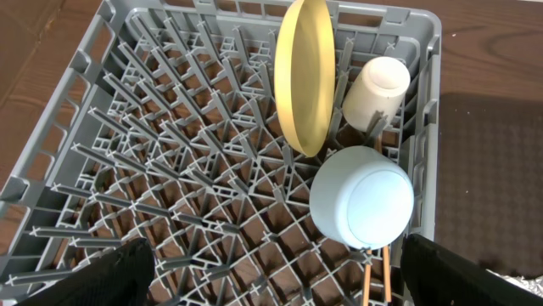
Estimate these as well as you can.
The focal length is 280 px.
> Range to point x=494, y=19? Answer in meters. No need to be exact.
0.46 meters.
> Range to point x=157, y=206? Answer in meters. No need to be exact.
0.40 meters.
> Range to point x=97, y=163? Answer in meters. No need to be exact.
0.44 meters.
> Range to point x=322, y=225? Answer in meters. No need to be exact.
0.30 meters.
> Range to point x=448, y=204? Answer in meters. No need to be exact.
0.37 meters.
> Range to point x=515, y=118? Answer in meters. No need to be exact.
0.40 meters.
